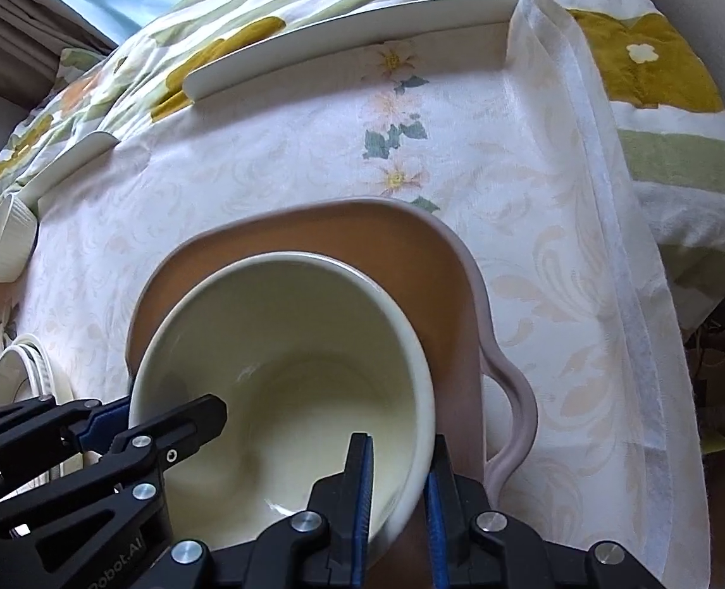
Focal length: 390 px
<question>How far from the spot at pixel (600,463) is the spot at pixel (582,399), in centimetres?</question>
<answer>Straight line: 2.7 centimetres.</answer>
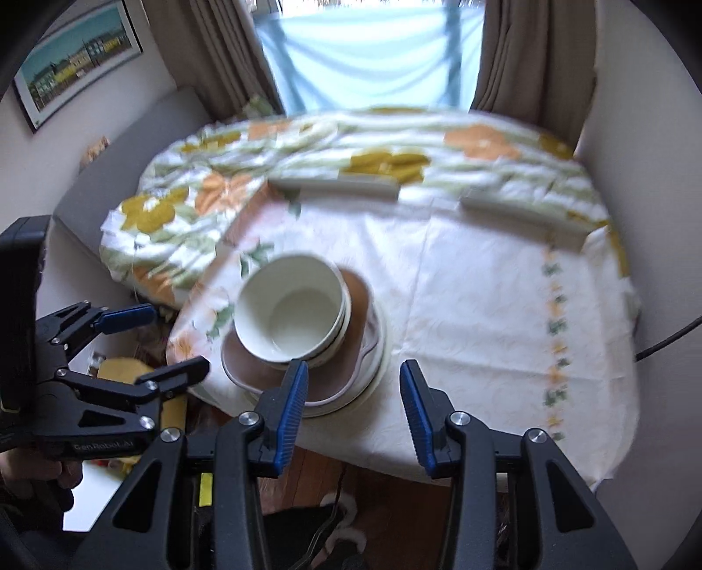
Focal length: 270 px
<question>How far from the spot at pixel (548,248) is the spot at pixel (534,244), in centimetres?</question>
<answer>Straight line: 2.6 centimetres.</answer>
